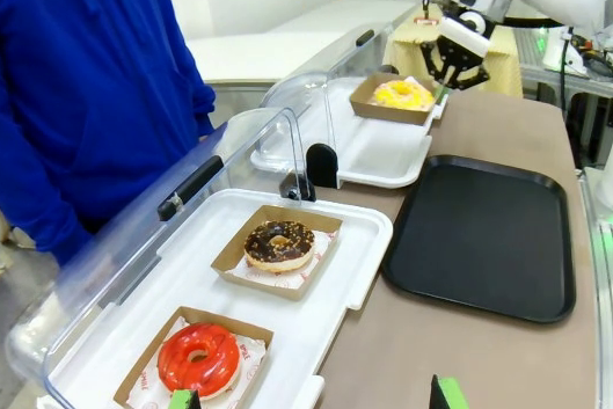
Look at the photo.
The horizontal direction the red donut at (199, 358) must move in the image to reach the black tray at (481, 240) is right.
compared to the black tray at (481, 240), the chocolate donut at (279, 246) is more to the left in this shot.
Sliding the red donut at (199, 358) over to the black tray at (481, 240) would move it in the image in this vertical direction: up.
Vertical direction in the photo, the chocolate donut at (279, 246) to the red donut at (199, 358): down.
